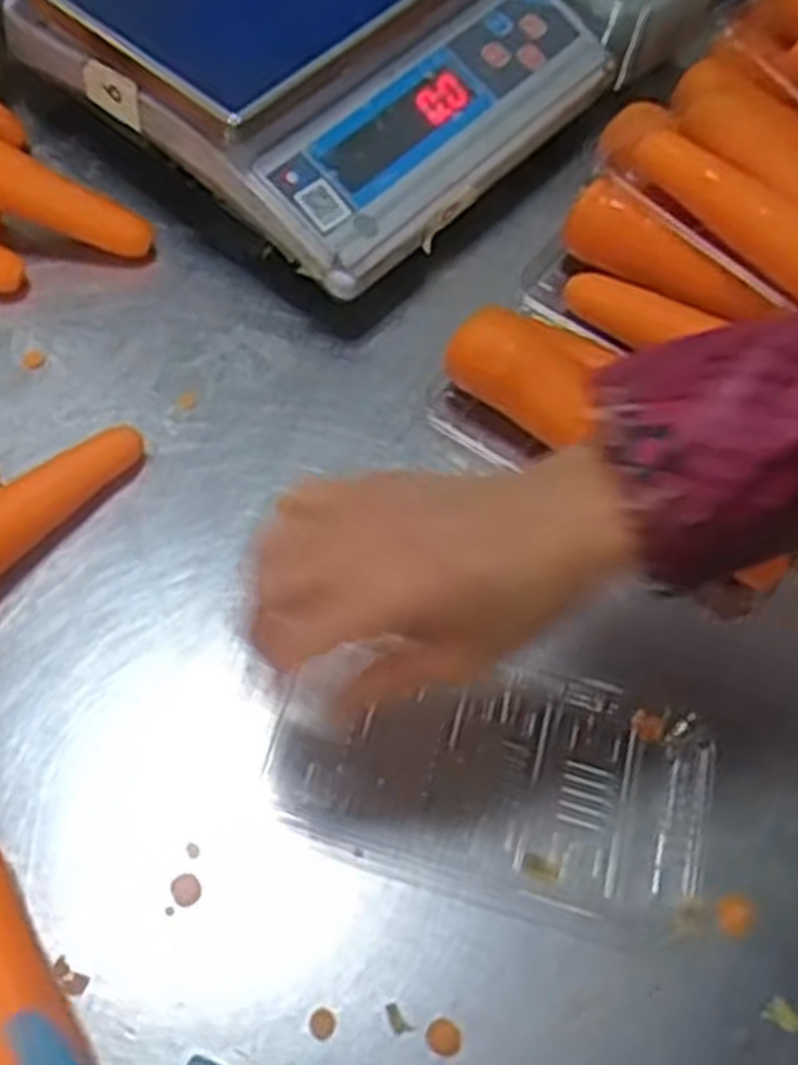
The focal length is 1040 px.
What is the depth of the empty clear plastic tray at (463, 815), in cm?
50.2
